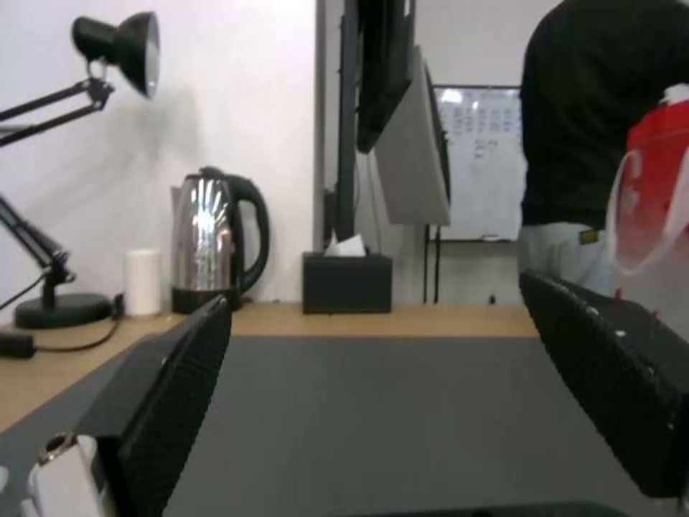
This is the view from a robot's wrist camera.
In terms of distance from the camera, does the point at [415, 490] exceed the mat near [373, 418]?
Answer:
Nope
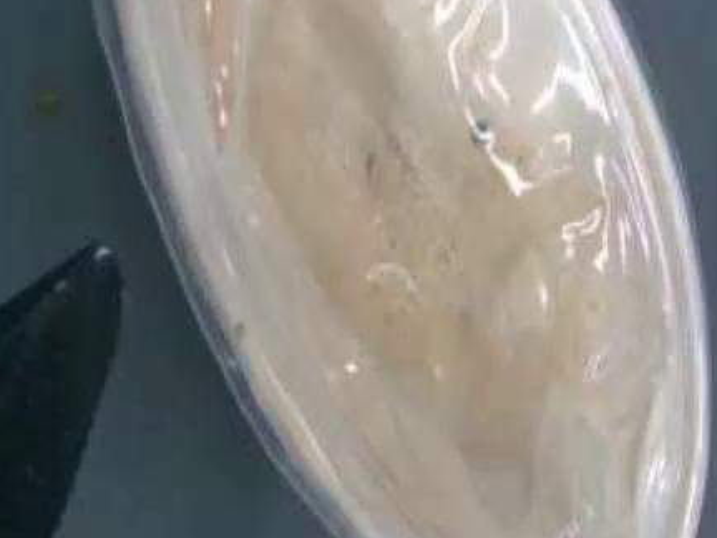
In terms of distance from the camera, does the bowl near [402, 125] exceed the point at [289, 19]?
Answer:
Yep
